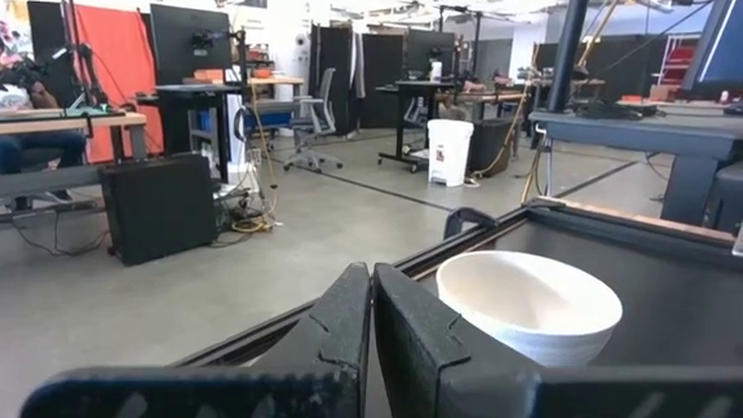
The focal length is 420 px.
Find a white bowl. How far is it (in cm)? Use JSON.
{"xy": [549, 311], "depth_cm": 39.5}
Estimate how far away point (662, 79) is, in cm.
399.0
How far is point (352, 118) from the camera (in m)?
5.283
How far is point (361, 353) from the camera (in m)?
0.062
